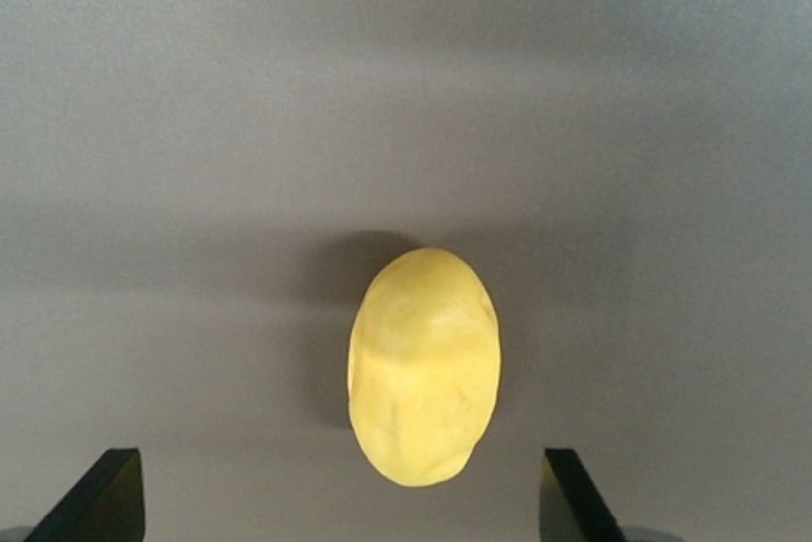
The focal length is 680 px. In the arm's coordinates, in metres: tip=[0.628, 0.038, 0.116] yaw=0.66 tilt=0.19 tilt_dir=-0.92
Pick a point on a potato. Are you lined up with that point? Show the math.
Potato: pixel (424, 365)
Where the gripper would land: (353, 375)
Error right in the image ≈ 0.022 m
Error up in the image ≈ 0.009 m
Image right, in the arm's axes = (cos(yaw), sin(yaw)) = (cos(0.66), sin(0.66)) = (0.790, 0.613)
Image up, in the arm's axes = (-sin(yaw), cos(yaw)) = (-0.613, 0.790)
Move = error right · image right + error up · image up = 0.022 · (0.790, 0.613) + 0.009 · (-0.613, 0.790) = (0.012, 0.021) m
Goal = tip + move = (0.628, 0.038) + (0.012, 0.021) = (0.640, 0.059) m
Distance to move = √(0.012² + 0.021²) = 0.024 m
Lined up (within 0.02 m)? 0.024 ≥ 0.02, so no
